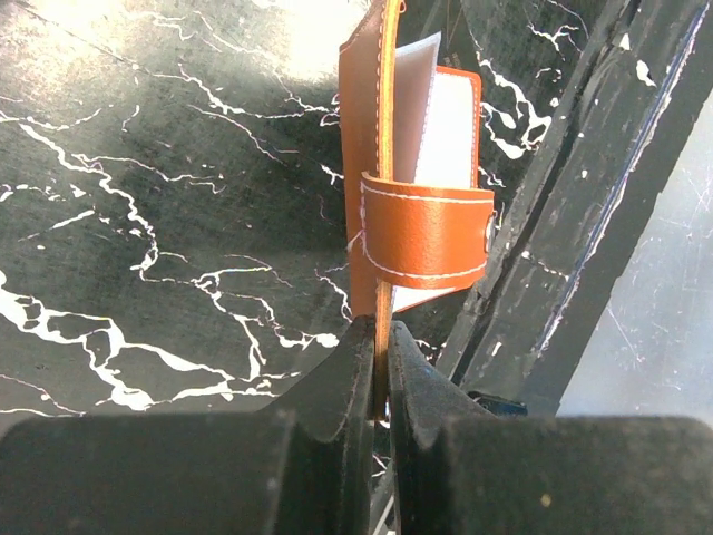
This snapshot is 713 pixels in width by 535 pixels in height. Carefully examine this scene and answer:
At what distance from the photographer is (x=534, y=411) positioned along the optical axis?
1.343 ft

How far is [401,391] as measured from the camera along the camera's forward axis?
0.087 m

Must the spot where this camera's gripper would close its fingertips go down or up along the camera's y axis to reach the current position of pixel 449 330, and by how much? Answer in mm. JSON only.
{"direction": "down", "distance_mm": 26}

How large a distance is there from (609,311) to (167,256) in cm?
36.5

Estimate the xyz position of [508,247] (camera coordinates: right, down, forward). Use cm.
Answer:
(11.2, -1.4, 34.8)

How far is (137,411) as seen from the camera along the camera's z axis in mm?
262

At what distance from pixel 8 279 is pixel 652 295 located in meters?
0.487

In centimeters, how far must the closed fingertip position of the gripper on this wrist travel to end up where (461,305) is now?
20.3

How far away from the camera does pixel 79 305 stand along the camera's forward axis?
0.236 m

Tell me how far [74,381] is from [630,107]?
1.352 ft

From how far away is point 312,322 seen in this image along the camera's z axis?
29.2cm

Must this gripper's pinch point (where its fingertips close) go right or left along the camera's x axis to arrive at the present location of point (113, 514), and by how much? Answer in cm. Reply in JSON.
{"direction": "left", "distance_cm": 2.2}

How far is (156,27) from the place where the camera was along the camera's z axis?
218 millimetres

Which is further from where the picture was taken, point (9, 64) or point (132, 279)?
point (132, 279)

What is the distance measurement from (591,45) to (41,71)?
0.326 meters

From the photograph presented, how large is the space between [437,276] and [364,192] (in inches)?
0.96

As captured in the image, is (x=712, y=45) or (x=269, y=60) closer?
(x=269, y=60)

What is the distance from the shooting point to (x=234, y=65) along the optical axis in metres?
0.235

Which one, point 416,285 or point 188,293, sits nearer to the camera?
point 416,285

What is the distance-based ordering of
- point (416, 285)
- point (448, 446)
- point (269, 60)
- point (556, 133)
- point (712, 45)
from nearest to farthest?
point (448, 446), point (416, 285), point (269, 60), point (556, 133), point (712, 45)

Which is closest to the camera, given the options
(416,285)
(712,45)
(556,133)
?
(416,285)

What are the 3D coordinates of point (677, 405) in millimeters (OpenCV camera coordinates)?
(369, 158, 523)

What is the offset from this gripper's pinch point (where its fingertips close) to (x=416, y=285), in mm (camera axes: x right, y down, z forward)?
(5, -15, -48)

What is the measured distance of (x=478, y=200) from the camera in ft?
0.331

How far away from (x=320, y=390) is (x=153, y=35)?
7.81 inches

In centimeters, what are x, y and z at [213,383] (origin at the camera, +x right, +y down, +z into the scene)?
(-8.0, 6.6, 27.6)

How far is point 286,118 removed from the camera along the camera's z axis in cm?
25.2
